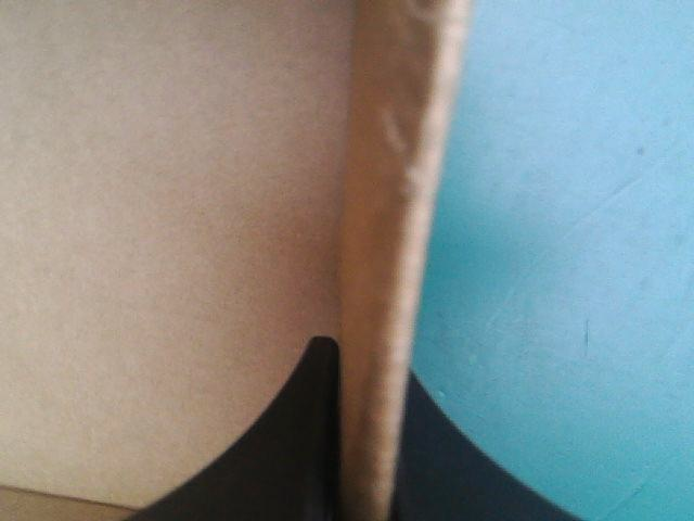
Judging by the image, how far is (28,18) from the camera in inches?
5.96

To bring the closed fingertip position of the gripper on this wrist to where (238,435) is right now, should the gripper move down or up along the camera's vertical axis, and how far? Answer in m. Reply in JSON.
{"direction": "down", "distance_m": 0.032}

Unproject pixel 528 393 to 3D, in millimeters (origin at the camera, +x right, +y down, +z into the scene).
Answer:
(56, 48, 166)

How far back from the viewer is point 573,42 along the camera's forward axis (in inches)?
5.56

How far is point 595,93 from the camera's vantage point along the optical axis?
0.470 feet

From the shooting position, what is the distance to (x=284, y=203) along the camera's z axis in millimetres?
154

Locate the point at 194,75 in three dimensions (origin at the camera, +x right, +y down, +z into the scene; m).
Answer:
(-0.042, -0.044, 0.149)

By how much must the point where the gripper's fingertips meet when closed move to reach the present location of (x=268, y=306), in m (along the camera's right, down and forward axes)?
(-0.025, -0.011, 0.040)

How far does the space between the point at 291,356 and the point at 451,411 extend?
5.4 cm

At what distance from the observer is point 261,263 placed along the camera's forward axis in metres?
0.159

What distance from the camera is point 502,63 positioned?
0.144 m

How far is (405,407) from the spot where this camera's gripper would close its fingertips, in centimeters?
3.6

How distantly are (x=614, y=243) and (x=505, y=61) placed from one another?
0.059 metres

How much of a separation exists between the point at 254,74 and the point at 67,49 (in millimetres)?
54

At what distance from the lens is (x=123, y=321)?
0.169m

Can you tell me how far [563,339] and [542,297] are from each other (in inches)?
0.57

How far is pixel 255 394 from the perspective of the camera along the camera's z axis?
0.169m

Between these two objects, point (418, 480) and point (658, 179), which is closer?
point (418, 480)

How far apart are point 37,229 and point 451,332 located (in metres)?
0.130

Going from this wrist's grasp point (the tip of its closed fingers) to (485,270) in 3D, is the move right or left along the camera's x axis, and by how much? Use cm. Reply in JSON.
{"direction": "right", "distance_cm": 4.0}

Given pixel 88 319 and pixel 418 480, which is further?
pixel 88 319

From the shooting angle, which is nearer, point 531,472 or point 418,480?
point 418,480

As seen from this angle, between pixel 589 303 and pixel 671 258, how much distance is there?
0.082 ft

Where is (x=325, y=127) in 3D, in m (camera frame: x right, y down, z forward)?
(-0.006, -0.030, 0.148)

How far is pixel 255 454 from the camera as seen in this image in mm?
74
